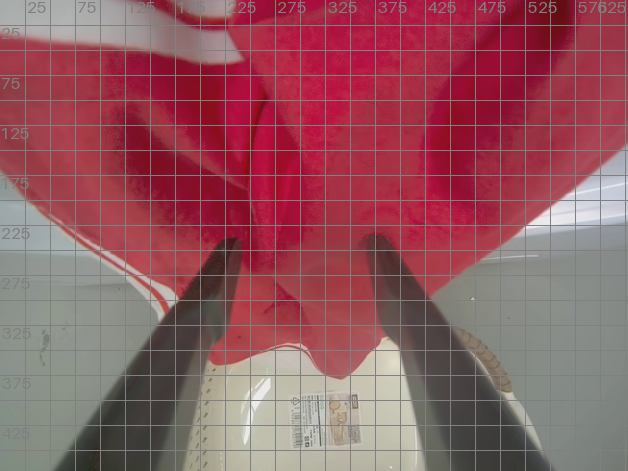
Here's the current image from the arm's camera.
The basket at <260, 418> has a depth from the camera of 390 mm.
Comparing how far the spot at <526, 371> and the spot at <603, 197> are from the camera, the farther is the spot at <526, 371>.
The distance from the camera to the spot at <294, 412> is 394 mm.
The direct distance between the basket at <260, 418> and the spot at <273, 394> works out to 30 mm.
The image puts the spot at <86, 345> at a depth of 379 mm.
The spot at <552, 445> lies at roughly 416 mm from the camera.
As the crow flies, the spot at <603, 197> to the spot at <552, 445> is 418 mm.
